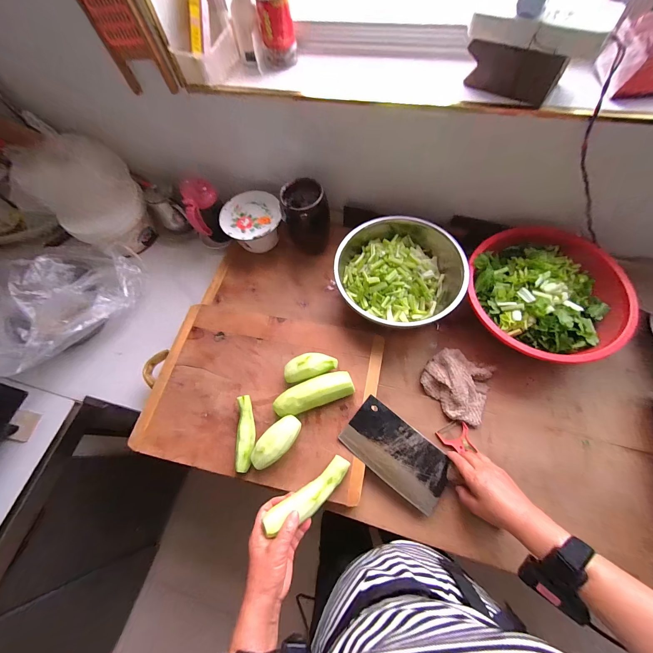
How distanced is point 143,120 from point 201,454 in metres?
0.754

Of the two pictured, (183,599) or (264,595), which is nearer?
(264,595)

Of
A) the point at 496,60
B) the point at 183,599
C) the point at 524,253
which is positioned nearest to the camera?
the point at 496,60

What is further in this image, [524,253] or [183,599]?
[183,599]

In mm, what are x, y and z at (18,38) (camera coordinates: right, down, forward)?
(-620, -580, 570)

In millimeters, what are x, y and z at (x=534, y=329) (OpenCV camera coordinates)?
(375, 6, 509)

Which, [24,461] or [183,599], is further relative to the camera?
[183,599]

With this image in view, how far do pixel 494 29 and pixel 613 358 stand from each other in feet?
1.968

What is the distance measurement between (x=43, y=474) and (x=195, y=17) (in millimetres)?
930

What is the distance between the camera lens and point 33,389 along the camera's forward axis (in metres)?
0.626

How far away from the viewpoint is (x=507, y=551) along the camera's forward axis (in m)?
0.439

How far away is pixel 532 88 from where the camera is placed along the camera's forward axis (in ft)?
1.414

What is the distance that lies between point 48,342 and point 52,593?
708 millimetres

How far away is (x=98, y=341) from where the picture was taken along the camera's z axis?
2.192ft

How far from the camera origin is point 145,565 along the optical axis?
1.064 m

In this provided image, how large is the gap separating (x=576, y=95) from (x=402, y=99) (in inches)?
11.57

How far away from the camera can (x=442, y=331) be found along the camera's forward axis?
612 mm

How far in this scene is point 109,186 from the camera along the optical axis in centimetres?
70.9

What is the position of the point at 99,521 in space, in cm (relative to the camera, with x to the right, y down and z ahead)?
(-67.3, 57.9, 84.0)

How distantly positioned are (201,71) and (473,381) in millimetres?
771

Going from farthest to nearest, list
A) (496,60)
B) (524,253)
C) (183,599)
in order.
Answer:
1. (183,599)
2. (524,253)
3. (496,60)

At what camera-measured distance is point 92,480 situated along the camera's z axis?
77.0cm

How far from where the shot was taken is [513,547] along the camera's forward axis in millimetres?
440
